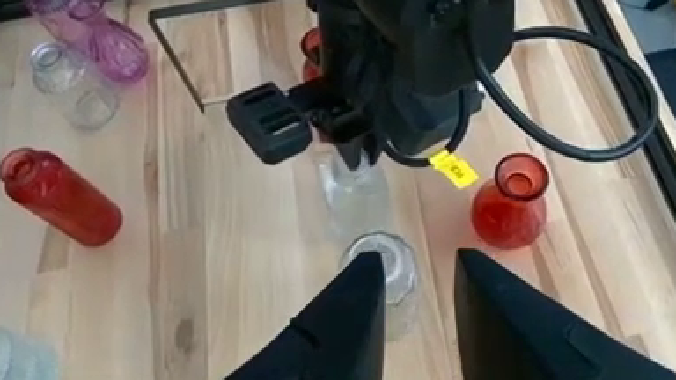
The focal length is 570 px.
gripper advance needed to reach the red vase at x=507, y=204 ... 33.8 cm
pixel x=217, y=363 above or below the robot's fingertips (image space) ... below
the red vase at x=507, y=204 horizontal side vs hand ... right
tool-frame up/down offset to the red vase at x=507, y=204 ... 13.3 cm down
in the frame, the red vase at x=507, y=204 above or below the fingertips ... above
